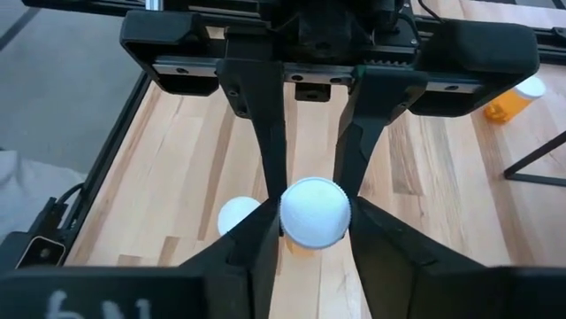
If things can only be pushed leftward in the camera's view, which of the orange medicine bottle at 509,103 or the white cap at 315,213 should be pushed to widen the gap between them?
The white cap
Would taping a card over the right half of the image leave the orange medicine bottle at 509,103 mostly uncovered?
No
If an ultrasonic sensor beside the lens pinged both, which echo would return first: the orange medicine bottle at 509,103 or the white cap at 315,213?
The white cap
